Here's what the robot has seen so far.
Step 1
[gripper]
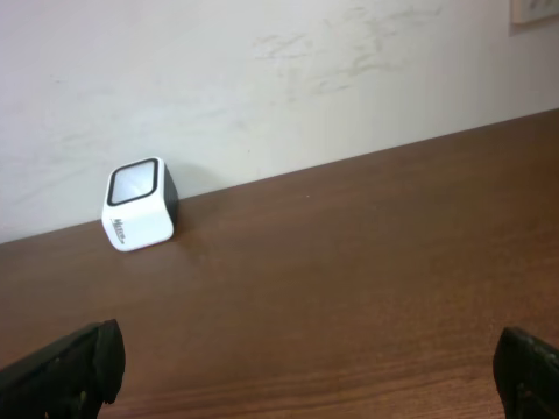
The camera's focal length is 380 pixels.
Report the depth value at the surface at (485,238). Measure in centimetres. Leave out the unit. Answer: 36.0
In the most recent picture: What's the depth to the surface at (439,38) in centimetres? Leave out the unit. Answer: 51.0
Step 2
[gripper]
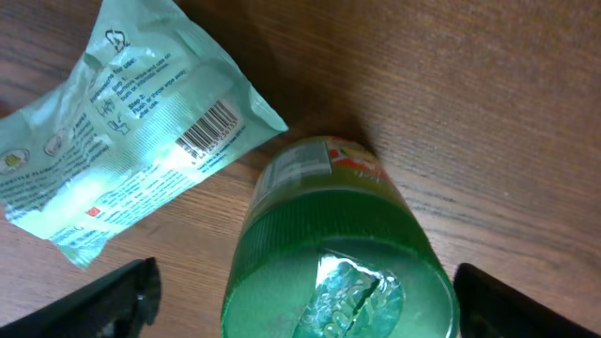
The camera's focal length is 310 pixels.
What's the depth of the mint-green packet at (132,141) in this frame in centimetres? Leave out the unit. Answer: 11.2
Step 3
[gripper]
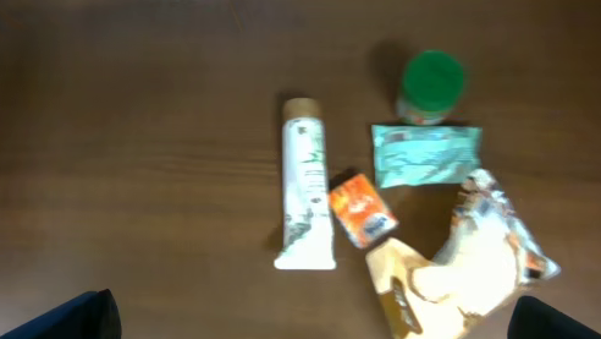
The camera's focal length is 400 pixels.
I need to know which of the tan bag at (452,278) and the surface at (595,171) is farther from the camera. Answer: surface at (595,171)
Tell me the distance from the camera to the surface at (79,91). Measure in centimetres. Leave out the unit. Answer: 59.4
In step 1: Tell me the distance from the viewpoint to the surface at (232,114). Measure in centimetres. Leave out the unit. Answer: 57.9
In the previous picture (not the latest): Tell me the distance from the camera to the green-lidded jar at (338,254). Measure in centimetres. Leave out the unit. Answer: 7.3
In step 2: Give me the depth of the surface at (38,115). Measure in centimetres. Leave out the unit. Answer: 12.8
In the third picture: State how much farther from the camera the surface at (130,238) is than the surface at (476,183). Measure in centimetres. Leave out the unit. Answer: 9.3
